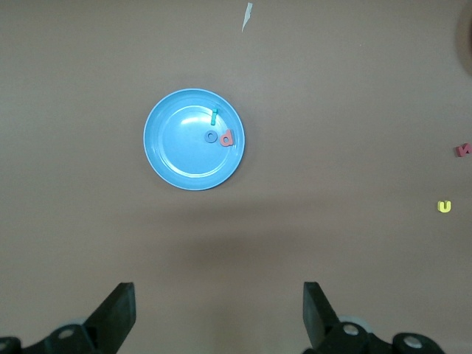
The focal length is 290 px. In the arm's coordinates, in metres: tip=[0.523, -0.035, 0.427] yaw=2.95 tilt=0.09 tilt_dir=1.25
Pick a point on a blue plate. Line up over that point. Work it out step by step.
Blue plate: at (178, 162)
Spot straight below the gripper: (235, 173)
Gap right in the picture ≈ -0.117 m
Gap up in the picture ≈ 0.026 m
Picture right, in the arm's axes = (cos(yaw), sin(yaw)) = (cos(2.95), sin(2.95)) = (-0.982, 0.190)
Picture up, in the arm's axes = (-sin(yaw), cos(yaw)) = (-0.190, -0.982)
Move = gap right × picture right + gap up × picture up = -0.117 × (-0.982, 0.190) + 0.026 × (-0.190, -0.982) = (0.110, -0.048) m
Target = tip + move = (0.523, -0.035) + (0.110, -0.048) = (0.633, -0.083) m
Length of the move = √(0.110² + (-0.048)²) = 0.120 m
Lined up before moving (within 0.02 m)? 0.120 ≥ 0.02, so no
